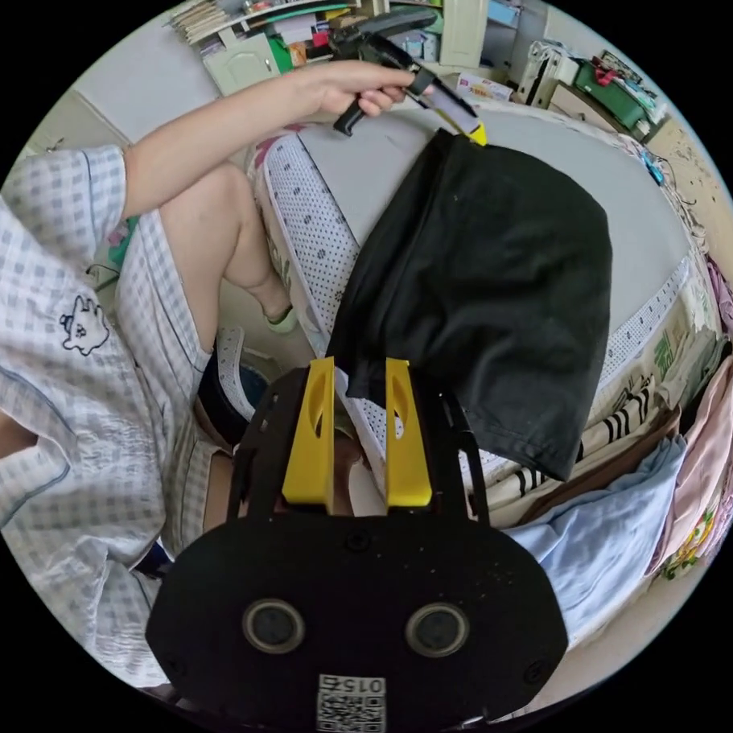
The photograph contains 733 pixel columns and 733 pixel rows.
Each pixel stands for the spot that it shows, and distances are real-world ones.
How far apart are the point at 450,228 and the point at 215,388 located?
1.561 feet

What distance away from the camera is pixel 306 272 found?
0.752 ft

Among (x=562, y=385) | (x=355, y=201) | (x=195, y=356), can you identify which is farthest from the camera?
(x=195, y=356)

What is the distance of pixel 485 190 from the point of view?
163mm

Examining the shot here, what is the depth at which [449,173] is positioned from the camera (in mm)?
168

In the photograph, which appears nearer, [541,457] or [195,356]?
[541,457]

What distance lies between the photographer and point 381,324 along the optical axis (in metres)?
0.182

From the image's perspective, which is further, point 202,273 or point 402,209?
point 202,273

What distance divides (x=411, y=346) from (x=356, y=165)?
0.745 ft

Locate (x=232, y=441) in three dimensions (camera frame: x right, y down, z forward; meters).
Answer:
(-0.269, 0.150, 0.396)

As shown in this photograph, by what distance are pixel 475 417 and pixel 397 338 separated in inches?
3.37

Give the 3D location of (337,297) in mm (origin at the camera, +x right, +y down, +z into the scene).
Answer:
(-28, -68, 216)

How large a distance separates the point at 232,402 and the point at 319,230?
0.359 metres

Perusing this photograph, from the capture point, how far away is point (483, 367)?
0.155m

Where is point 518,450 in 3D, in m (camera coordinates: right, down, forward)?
(0.128, 0.070, 0.160)

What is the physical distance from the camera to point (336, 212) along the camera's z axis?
0.209 metres

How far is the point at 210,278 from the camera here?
0.922 feet

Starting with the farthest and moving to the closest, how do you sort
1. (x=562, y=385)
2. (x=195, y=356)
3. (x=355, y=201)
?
(x=195, y=356) > (x=355, y=201) > (x=562, y=385)

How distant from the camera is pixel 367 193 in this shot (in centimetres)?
20.2

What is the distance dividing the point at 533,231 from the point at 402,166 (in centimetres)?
15.8

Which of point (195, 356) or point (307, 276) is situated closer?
point (307, 276)

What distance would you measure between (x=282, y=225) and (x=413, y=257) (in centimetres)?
17.7

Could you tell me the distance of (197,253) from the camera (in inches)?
9.19
